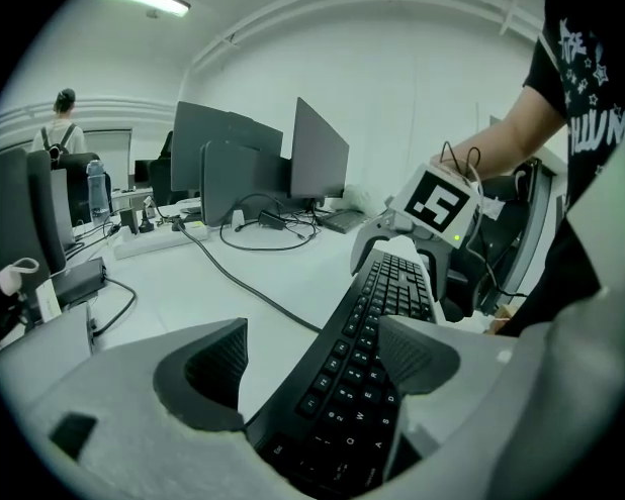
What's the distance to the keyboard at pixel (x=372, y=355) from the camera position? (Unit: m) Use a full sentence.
The keyboard at pixel (x=372, y=355) sits 0.126m from the camera.

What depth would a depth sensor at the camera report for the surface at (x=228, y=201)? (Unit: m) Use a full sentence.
The depth at the surface at (x=228, y=201) is 0.419m.

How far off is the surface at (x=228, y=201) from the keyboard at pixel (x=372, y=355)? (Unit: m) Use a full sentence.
The actual distance between the keyboard at pixel (x=372, y=355) and the surface at (x=228, y=201) is close to 0.497m.

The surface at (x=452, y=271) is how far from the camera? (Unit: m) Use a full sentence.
The surface at (x=452, y=271) has a depth from the camera of 0.483m.

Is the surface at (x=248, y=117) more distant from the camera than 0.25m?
yes

